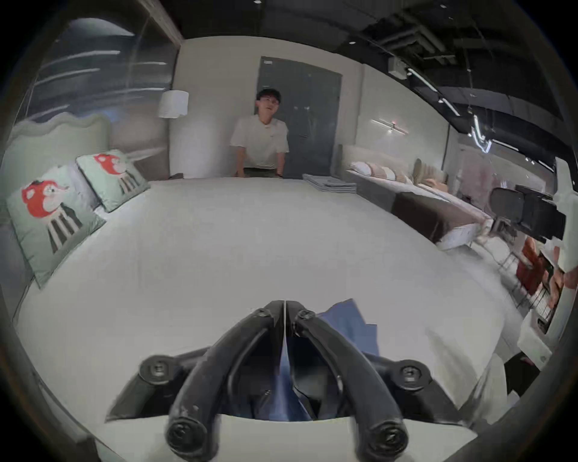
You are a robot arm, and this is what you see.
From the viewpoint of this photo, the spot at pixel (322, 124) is 2.54 m away.
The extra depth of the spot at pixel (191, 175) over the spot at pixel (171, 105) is 1.03 m.
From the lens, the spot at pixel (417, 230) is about 1.42 m away.
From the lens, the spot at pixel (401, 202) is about 1.62 m away.
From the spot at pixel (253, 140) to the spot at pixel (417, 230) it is 1.75 m.
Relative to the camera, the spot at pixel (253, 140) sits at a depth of 1.24 m.
